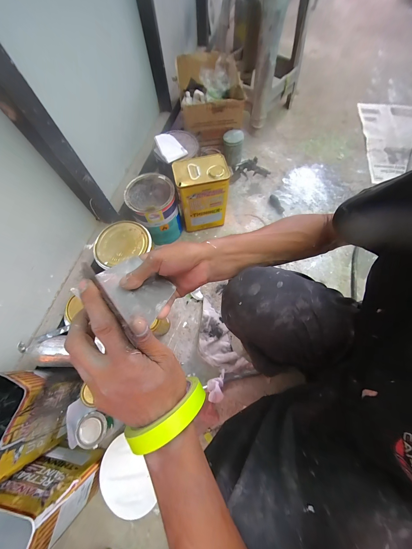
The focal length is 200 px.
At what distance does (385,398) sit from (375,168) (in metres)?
1.072

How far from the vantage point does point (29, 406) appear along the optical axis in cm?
40.0

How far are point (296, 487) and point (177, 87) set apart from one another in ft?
3.782

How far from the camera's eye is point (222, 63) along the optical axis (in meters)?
0.773

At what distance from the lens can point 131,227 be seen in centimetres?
58.2

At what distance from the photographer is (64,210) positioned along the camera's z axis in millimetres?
616

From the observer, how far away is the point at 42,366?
0.481 meters

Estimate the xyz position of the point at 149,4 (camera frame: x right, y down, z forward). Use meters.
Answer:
(-0.157, -0.749, 0.543)

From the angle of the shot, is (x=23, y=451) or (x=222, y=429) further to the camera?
(x=23, y=451)

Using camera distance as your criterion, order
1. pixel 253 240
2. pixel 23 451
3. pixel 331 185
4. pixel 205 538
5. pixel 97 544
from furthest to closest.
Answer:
pixel 331 185, pixel 97 544, pixel 23 451, pixel 253 240, pixel 205 538

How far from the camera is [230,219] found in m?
0.812

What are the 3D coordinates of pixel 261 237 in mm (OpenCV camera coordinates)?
(91, -60, 319)

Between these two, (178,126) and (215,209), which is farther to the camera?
(178,126)

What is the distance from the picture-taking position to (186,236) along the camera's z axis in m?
0.799

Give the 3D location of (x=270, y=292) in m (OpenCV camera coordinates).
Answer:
(0.079, 0.022, 0.242)

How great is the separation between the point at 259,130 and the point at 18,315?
1.271m

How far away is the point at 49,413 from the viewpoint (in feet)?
1.480

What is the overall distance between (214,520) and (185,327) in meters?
0.504

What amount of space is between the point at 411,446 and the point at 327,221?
31.1cm

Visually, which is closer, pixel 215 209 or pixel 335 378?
pixel 335 378

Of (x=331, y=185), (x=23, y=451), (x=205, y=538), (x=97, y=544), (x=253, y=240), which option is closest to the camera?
(x=205, y=538)

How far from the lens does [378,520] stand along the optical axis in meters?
0.250

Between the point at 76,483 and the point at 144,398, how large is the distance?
1.492 feet
